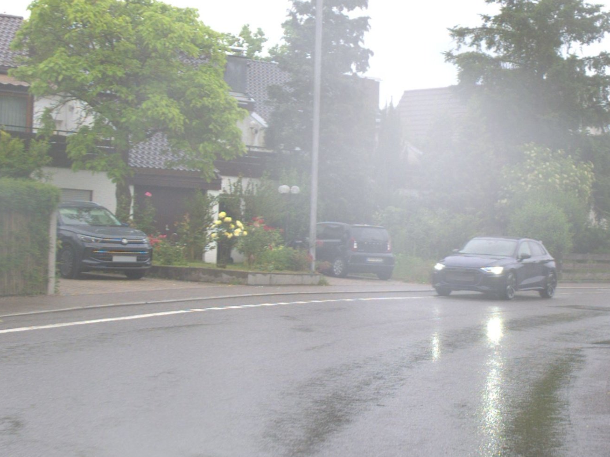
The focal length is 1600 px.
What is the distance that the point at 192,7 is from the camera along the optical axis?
39.2m

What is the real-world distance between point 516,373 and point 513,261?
19.6m

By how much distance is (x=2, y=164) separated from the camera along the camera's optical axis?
2781cm

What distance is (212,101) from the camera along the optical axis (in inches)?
1492

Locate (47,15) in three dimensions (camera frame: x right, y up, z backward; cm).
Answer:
(-659, 543, -4089)

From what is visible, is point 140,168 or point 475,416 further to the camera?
point 140,168

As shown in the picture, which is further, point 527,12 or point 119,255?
point 527,12

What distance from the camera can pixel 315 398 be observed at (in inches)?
527

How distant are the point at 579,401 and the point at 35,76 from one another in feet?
86.0

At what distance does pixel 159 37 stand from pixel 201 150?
2.87 m

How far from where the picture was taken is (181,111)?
36807 mm

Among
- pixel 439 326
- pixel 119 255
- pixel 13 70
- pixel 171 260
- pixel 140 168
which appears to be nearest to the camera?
pixel 439 326

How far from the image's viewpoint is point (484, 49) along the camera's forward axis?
191ft

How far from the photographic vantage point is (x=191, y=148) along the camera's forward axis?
40149mm

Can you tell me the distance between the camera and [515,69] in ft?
187

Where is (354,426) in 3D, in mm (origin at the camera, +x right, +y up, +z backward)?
(364, -1454, -11791)

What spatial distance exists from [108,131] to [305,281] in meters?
6.14

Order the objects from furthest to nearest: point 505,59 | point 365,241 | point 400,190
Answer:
point 505,59, point 400,190, point 365,241

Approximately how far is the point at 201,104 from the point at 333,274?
17.2ft

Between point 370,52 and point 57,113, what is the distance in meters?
14.2

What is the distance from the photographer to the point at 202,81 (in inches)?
1513

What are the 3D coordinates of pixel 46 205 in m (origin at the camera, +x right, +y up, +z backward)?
(-4.34, 0.38, -26.82)

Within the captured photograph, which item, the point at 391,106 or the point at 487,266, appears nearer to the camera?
the point at 487,266
